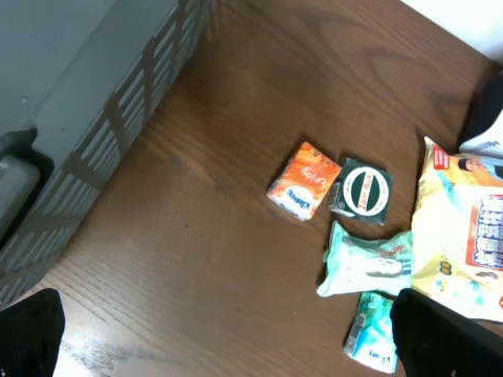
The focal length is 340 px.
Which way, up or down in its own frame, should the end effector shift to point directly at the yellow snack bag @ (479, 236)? down
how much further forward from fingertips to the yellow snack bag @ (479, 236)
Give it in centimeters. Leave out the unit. 24.4
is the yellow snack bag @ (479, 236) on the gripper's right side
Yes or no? Yes.
